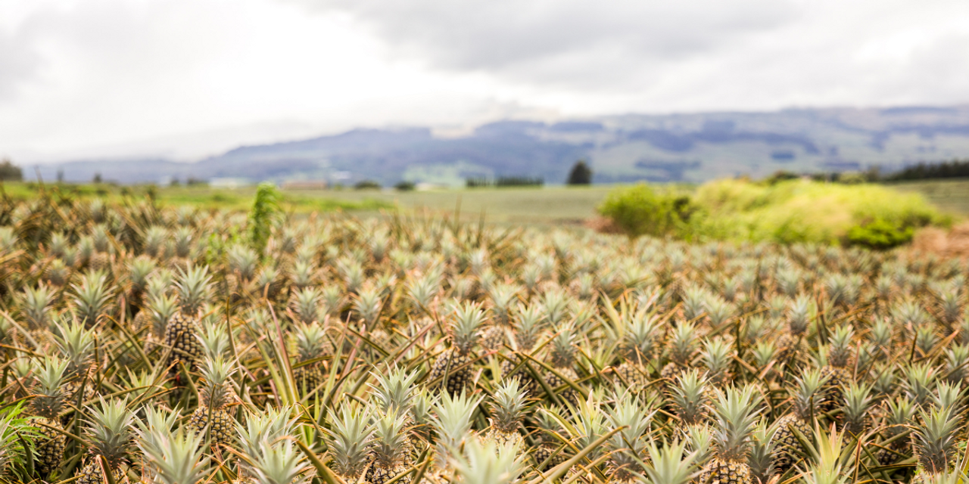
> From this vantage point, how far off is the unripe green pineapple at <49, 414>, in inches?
In camera coordinates, the unripe green pineapple at <49, 414> has a depth of 58.0 inches.
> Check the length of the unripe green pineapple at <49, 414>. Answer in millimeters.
End to end, the unripe green pineapple at <49, 414> spans about 322 millimeters.
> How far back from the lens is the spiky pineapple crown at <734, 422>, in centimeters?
The spiky pineapple crown at <734, 422> has a depth from the camera of 123.5 centimeters.
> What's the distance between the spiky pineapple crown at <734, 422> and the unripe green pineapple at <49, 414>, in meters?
The distance separating the spiky pineapple crown at <734, 422> and the unripe green pineapple at <49, 414> is roughly 1.800 meters.
